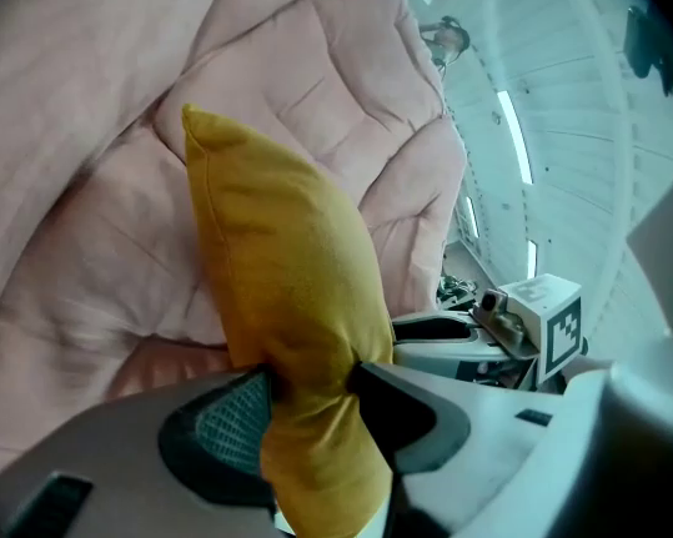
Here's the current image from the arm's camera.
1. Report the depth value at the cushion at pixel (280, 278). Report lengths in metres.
0.091
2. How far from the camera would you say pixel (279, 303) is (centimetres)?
9.0
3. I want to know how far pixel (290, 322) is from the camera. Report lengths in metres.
0.091
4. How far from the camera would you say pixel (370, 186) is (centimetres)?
38.3
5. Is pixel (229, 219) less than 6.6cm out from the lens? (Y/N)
N
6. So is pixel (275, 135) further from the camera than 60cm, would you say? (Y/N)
N
